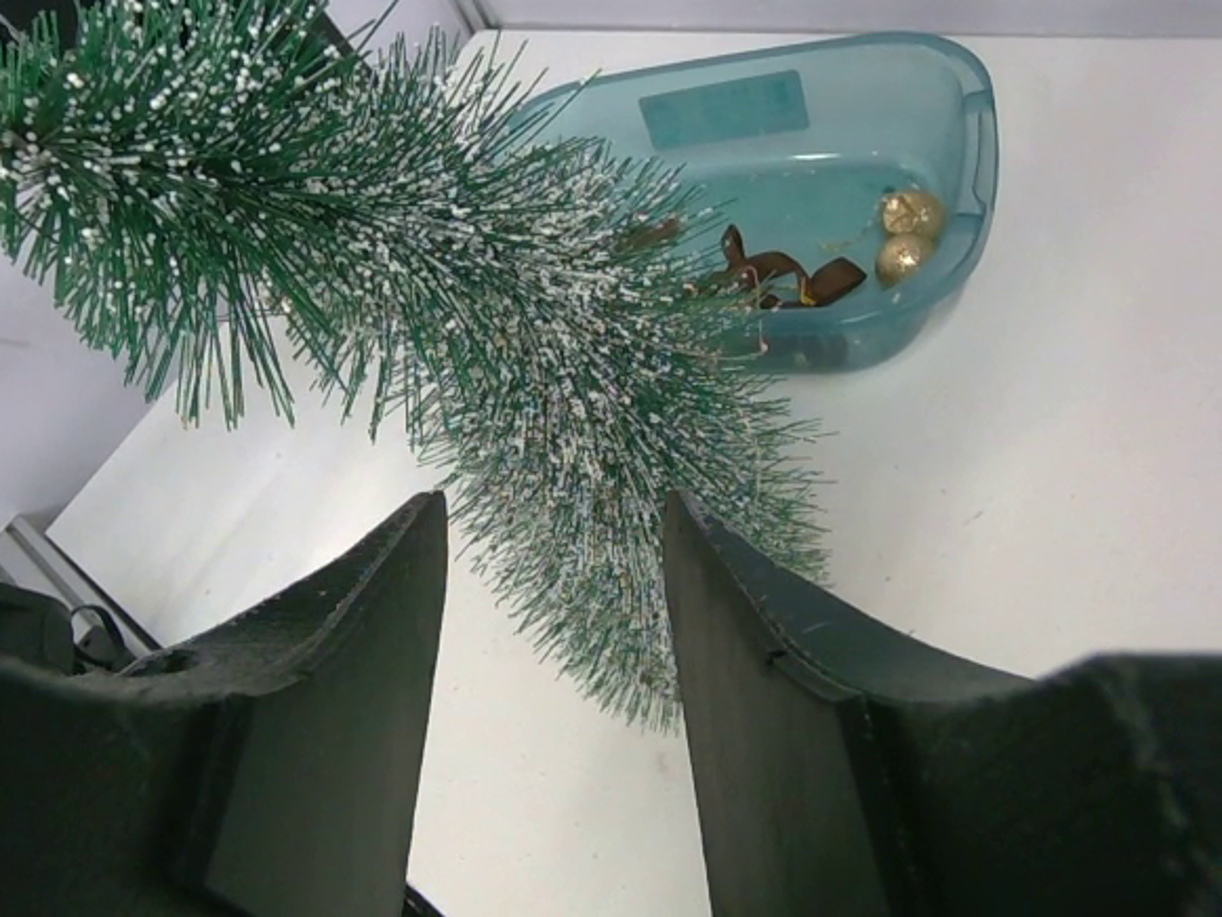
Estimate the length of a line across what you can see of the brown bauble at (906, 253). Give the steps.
True size ~ 3.8 cm
Opposite edges: (875, 274), (929, 238)
Apparent size = sqrt((929 - 875)**2 + (274 - 238)**2) = 65 px
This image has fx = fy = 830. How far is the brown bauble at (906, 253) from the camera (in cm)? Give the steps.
Distance from the camera = focal length * true size / apparent size = 830 * 3.8 / 65 = 48.5 cm
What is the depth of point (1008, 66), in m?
0.600
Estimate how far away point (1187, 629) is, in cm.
37.0
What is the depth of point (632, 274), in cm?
18.8
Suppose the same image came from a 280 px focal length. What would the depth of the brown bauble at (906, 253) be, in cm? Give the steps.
Distance from the camera = focal length * true size / apparent size = 280 * 3.8 / 65 = 16.4 cm
